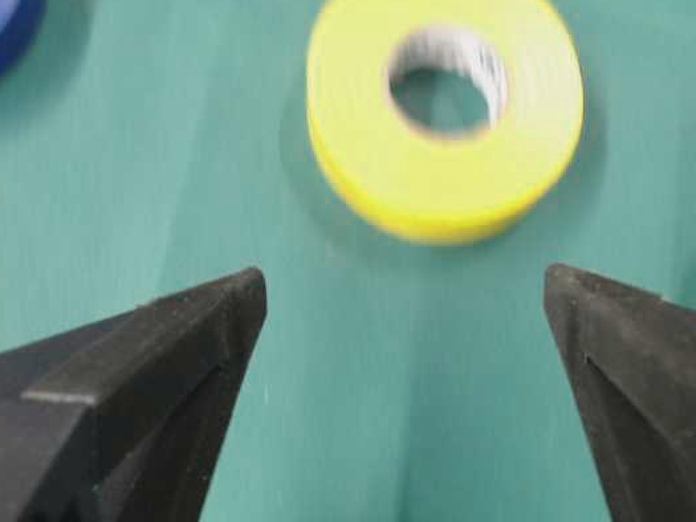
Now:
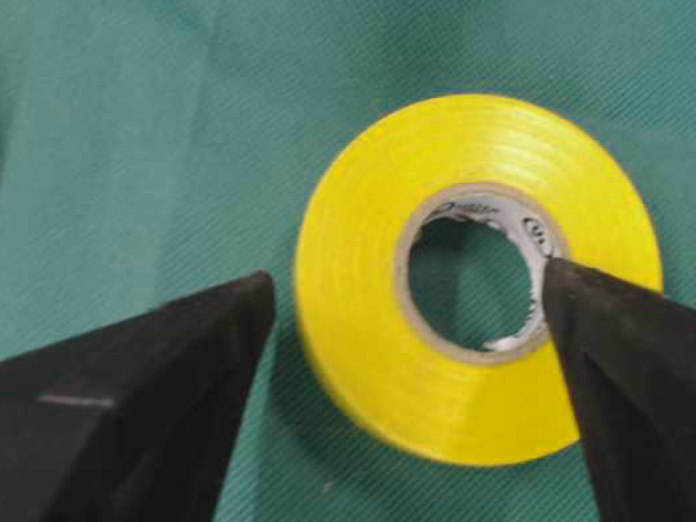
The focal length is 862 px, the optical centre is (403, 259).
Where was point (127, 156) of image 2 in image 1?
[186, 24]
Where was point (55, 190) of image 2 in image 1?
[132, 45]
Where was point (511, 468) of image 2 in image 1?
[471, 253]
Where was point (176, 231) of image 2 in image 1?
[221, 76]
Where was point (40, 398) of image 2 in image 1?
on the gripper
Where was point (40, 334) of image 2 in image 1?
[119, 144]
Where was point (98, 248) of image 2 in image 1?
[163, 86]
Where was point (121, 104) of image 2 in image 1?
out of view
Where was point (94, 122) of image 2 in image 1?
[162, 0]
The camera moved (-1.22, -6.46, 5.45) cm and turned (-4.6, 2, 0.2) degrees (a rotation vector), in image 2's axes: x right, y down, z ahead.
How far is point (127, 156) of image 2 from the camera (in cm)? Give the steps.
In image 1: (186, 24)
Lens distortion: small
Corrected for the turn = (186, 24) rotated by (4.6, -2, -0.2) degrees = (147, -54)
Disparity in y = -54 - 156 = -210 px
Pixels from centre = -54 - 259 = -313 px
Depth = (focal length * move down - pixels from centre * move ahead) / disparity = (862 * (-6.46) - (-313) * 5.45) / (-210) = (-5568.52 - (-1705.85)) / (-210) = -3862.67 / (-210) = 18.4 cm
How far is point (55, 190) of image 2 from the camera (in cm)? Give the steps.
In image 1: (132, 45)
Lens distortion: small
Corrected for the turn = (132, 45) rotated by (4.6, -2, -0.2) degrees = (91, -32)
Disparity in y = -32 - 190 = -222 px
Pixels from centre = -32 - 259 = -291 px
Depth = (focal length * move down - pixels from centre * move ahead) / disparity = (862 * (-6.46) - (-291) * 5.45) / (-222) = (-5568.52 - (-1585.95)) / (-222) = -3982.57 / (-222) = 17.9 cm
